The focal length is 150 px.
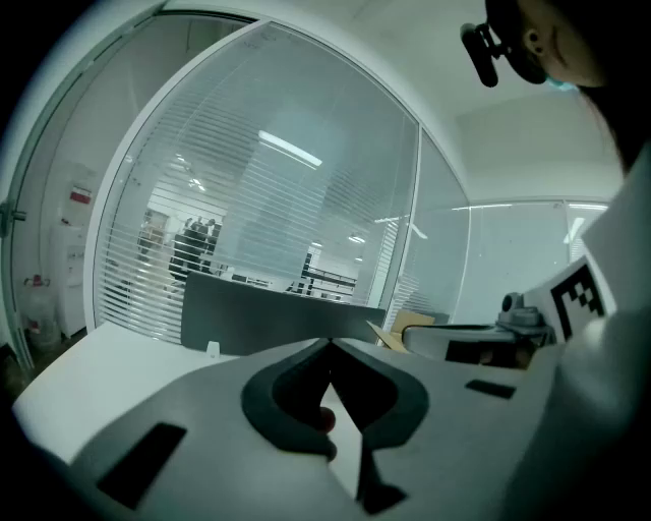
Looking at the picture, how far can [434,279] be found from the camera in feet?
3.488

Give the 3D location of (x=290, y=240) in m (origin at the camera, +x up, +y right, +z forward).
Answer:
(0.073, -0.136, 0.545)

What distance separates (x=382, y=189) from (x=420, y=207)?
35.2 centimetres

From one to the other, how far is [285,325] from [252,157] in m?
0.584

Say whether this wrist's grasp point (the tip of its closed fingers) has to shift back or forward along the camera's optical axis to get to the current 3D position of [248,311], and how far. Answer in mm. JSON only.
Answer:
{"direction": "forward", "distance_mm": 310}

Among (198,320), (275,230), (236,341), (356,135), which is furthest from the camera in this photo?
(356,135)

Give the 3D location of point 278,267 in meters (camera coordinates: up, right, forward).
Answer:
(-0.023, -0.177, 0.533)

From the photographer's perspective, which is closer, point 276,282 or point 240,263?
point 240,263

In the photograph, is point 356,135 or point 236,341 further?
point 356,135

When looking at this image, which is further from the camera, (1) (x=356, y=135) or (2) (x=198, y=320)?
(1) (x=356, y=135)

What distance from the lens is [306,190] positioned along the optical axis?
546 mm

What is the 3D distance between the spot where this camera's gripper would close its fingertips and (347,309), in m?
0.516

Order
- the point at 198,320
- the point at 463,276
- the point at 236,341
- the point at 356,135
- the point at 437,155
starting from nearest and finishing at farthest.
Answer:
the point at 198,320 < the point at 236,341 < the point at 356,135 < the point at 437,155 < the point at 463,276

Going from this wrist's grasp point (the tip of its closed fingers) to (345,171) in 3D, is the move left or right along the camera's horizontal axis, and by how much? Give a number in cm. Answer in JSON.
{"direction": "right", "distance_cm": 6.8}

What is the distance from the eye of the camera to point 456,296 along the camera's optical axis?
4.637 feet

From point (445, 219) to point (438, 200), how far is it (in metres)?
0.180

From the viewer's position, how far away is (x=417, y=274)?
0.915 metres

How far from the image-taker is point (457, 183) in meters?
1.238

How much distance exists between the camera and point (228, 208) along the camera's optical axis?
16.86 inches

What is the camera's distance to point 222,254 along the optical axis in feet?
1.432

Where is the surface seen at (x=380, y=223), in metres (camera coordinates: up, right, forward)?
(0.189, 0.268, 0.739)

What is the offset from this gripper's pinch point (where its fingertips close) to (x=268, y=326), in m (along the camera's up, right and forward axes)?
(-0.157, -0.200, 0.342)

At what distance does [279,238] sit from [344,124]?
0.612m

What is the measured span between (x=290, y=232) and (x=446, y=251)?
1.299 metres

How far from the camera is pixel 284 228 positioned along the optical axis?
1.737 feet

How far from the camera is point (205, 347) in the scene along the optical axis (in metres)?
0.356

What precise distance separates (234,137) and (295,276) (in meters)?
0.546
